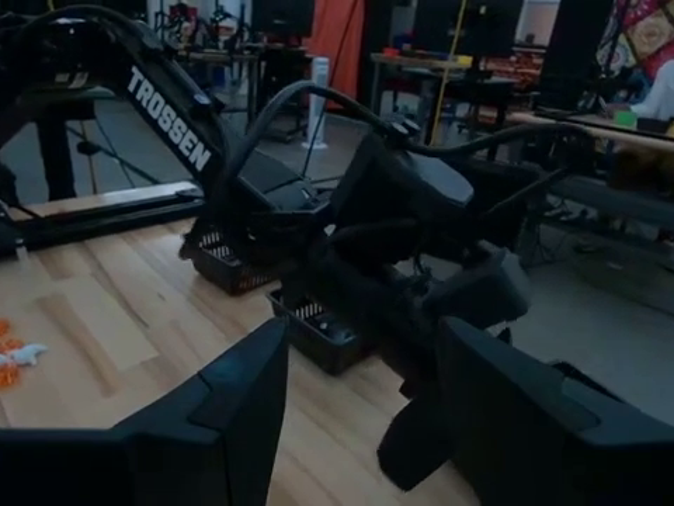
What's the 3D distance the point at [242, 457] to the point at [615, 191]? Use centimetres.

The distance is about 271.2 cm.

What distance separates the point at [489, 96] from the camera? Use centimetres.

Its depth is about 259.2 cm.

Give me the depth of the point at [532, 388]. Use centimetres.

It's 7.0 cm away.

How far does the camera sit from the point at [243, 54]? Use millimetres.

The camera is 4274 mm from the point at [243, 54].

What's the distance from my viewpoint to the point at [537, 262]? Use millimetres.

2756 mm.

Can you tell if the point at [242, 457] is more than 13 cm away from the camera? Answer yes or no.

no

